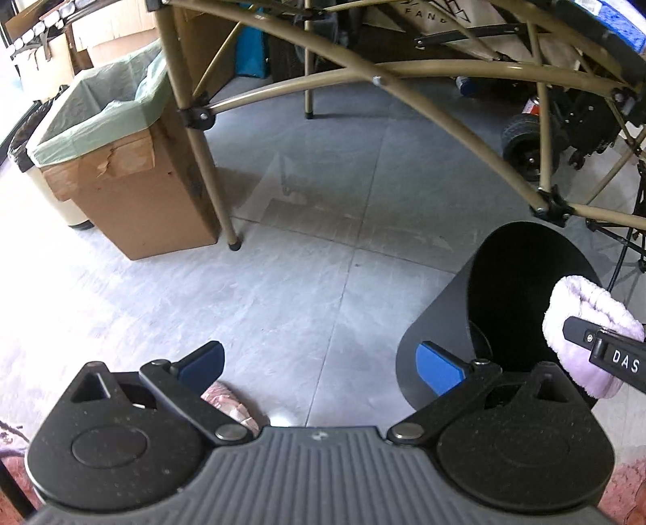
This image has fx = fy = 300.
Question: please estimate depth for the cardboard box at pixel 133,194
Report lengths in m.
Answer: Approximately 0.387m.

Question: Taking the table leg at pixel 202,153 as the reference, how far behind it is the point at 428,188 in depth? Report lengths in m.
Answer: Estimated 0.297m.

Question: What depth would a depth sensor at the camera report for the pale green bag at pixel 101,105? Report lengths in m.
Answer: Estimated at 0.390m.

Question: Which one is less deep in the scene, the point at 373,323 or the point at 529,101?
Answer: The point at 373,323 sits closer.

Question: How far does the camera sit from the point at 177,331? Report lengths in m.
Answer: Somewhere near 0.494m.

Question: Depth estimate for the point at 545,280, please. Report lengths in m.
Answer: Roughly 0.312m.

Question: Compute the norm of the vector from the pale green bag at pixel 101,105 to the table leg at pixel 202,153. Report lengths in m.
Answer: Looks like 0.313m.

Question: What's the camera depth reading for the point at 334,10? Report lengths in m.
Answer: Maybe 0.447m.

